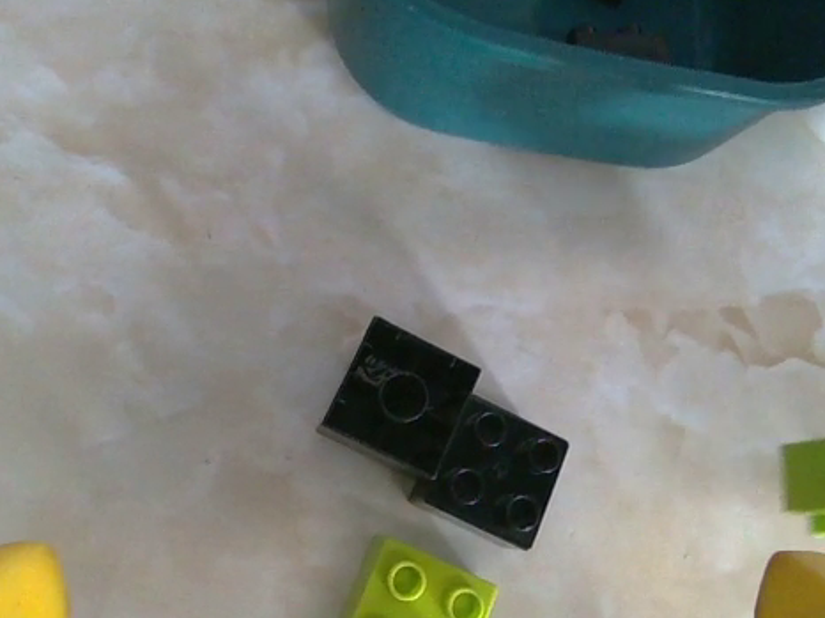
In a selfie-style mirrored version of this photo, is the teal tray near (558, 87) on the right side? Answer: no
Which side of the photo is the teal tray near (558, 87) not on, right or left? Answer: left
